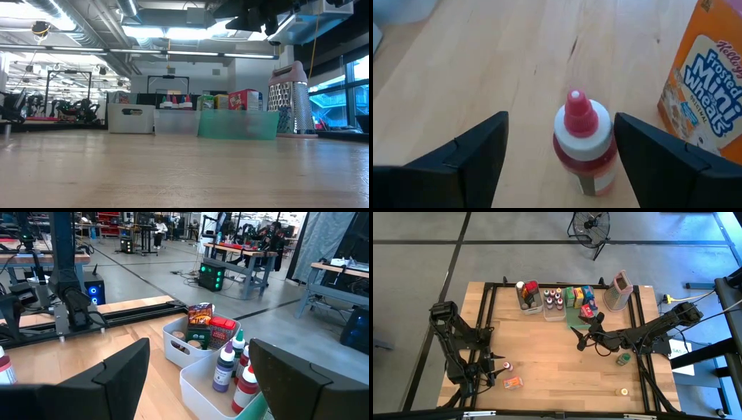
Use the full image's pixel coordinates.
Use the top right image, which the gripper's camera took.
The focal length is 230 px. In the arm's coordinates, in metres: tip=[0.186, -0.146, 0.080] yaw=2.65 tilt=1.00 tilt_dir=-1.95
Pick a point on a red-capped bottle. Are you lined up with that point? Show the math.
Red-capped bottle: pixel (584, 144)
Where the gripper would land if lowered straight down: (560, 122)
Gap right in the picture ~ 0.010 m
Gap up in the picture ~ -0.012 m
Picture right, in the arm's axes = (cos(yaw), sin(yaw)) = (cos(2.65), sin(2.65)) = (-0.882, 0.472)
Picture up, in the arm's axes = (-sin(yaw), cos(yaw)) = (-0.472, -0.882)
Move = gap right * picture right + gap up * picture up = 0.010 * (-0.882, 0.472) + (-0.012) * (-0.472, -0.882) = (-0.003, 0.015) m
Goal = tip + move = (0.186, -0.146) + (-0.003, 0.015) = (0.183, -0.131) m
Distance to move = sqrt((-0.003)**2 + 0.015**2) = 0.015 m
Lined up (within 0.02 m)? 0.015 < 0.02, so yes
